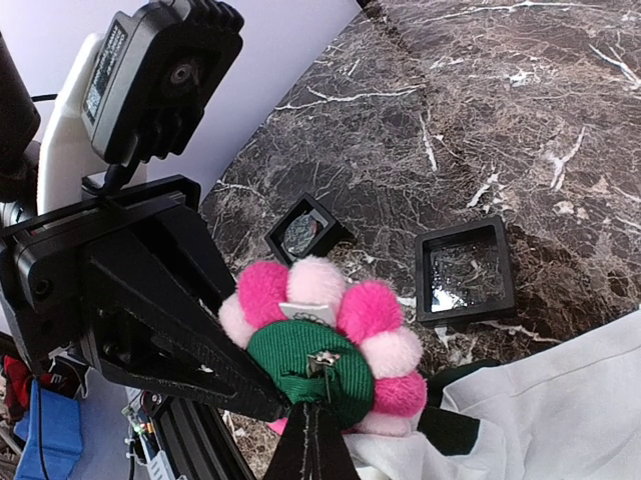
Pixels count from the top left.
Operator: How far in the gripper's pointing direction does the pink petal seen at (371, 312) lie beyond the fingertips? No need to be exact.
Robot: 6 mm
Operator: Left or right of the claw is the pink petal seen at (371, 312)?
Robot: right
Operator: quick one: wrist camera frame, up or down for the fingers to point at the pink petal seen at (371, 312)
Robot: up
